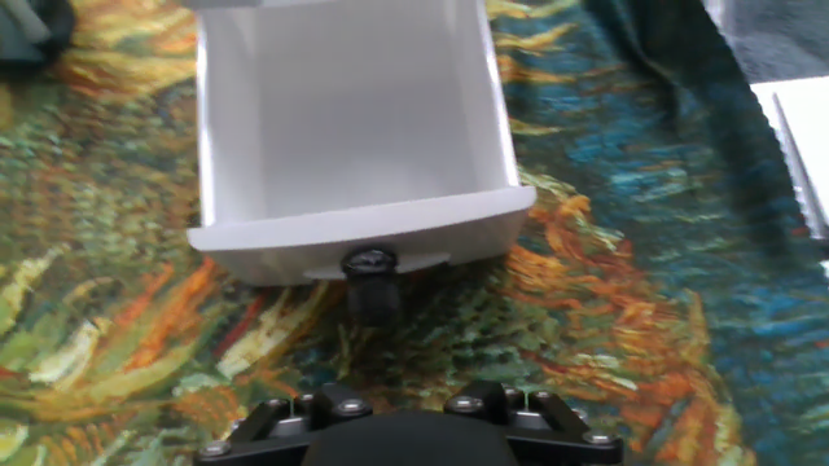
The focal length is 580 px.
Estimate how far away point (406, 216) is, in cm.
28.4
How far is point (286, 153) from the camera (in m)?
0.389
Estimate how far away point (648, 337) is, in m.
0.349
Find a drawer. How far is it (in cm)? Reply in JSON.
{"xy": [350, 117], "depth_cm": 39.8}
